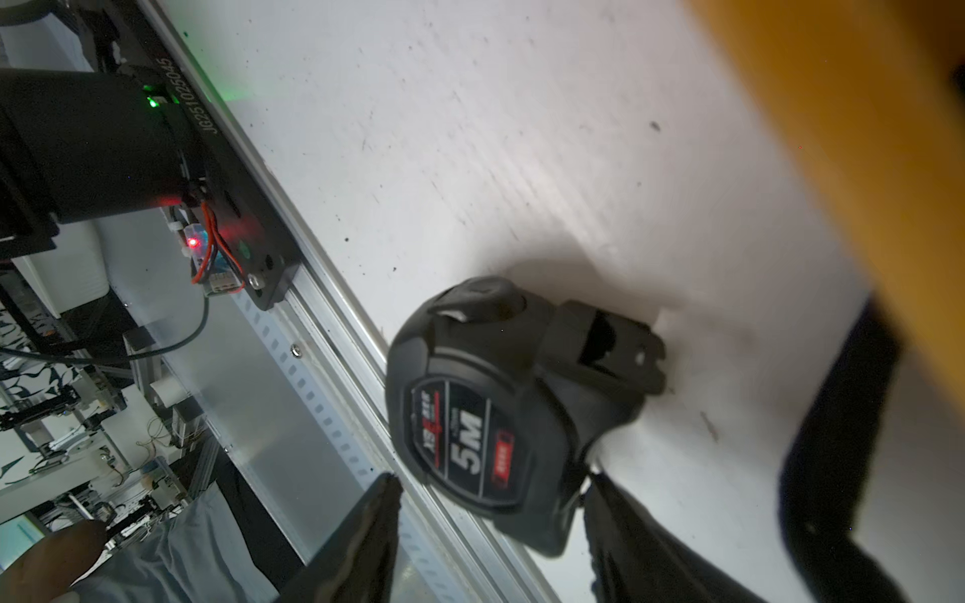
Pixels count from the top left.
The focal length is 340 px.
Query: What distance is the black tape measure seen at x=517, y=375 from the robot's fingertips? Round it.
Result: I estimate 0.04 m.
